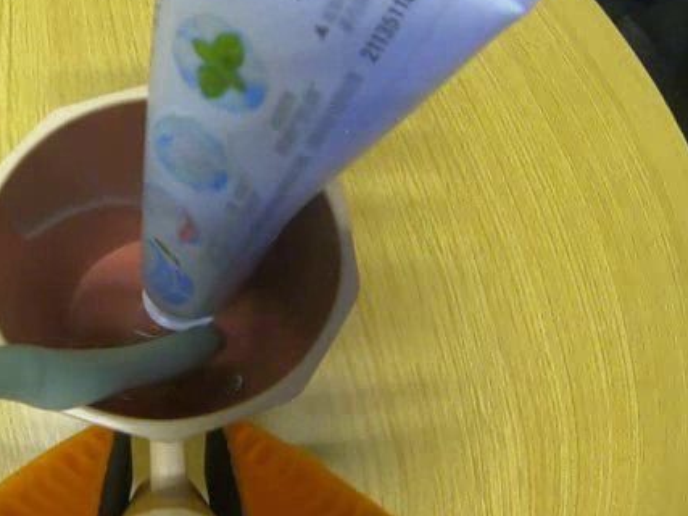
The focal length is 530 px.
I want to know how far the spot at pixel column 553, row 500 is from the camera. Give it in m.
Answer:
About 0.24 metres from the camera.
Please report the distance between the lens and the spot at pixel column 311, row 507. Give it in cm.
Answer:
Somewhere near 10 centimetres.
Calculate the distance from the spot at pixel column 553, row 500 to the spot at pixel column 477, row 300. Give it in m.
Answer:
Roughly 0.14 metres.
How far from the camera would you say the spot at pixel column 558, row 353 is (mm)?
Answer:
It's 257 millimetres away.
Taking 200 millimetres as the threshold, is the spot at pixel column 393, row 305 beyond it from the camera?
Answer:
Yes.
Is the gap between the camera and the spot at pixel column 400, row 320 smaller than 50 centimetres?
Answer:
Yes.
